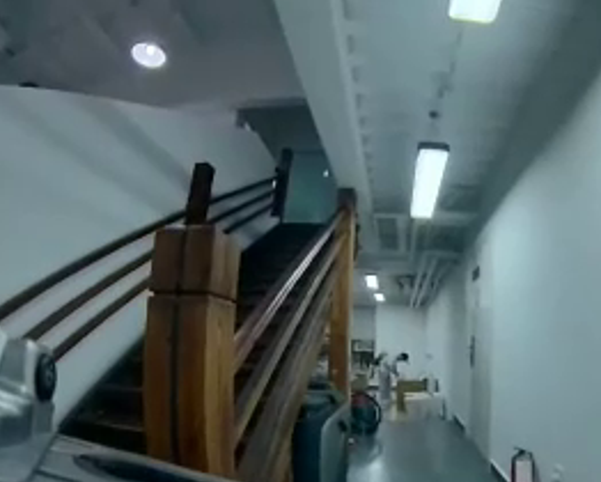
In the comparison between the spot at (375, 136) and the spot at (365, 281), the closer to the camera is the spot at (375, 136).
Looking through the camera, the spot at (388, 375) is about 4.37 m away.
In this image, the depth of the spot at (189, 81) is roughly 5.61 m.
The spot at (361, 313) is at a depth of 5.06 m.
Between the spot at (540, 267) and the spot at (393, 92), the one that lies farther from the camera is the spot at (393, 92).
